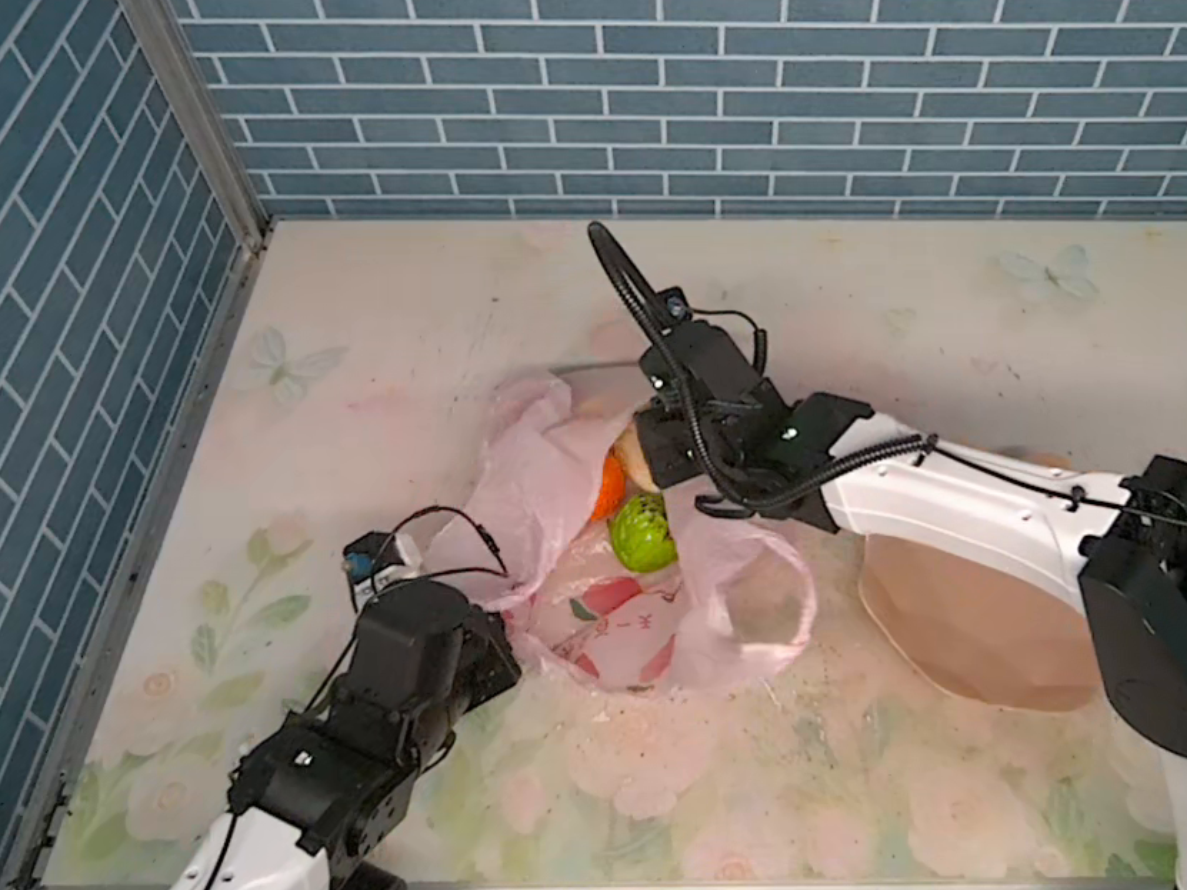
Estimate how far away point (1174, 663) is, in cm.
50.4
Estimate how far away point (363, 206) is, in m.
1.267
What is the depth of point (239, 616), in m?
0.926
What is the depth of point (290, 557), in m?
0.955
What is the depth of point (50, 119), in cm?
90.5
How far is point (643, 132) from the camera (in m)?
1.178
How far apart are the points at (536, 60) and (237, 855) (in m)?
0.780
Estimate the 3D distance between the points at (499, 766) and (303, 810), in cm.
29.4
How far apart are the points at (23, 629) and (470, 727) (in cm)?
37.6
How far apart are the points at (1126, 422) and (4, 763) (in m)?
1.043
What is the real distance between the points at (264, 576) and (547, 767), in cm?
31.6
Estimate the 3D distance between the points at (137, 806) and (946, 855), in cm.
63.4
